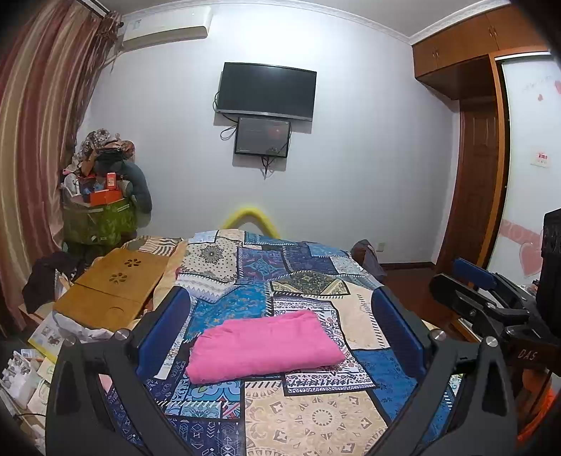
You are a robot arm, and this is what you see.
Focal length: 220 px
Q: How far into the scene is the television at (x=266, y=91), counting from the camera (m)? Round it.
A: 1.4
